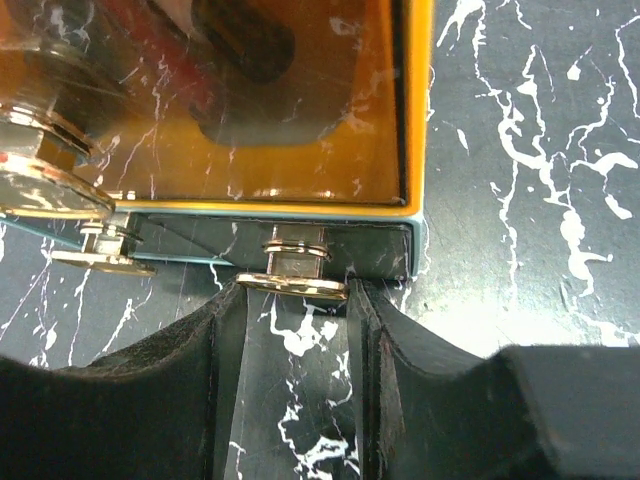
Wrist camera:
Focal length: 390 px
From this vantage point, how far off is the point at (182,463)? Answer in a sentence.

Its depth is about 3.0 inches.

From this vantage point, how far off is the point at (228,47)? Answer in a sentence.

Its depth is about 2.4 inches.

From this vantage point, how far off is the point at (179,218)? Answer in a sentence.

Its depth is about 4.7 inches.

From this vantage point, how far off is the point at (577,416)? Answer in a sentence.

Its depth is about 1.2 inches.

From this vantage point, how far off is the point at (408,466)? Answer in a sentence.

Its depth is about 3.0 inches.

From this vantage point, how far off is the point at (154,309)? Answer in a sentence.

Its depth is about 7.5 inches.

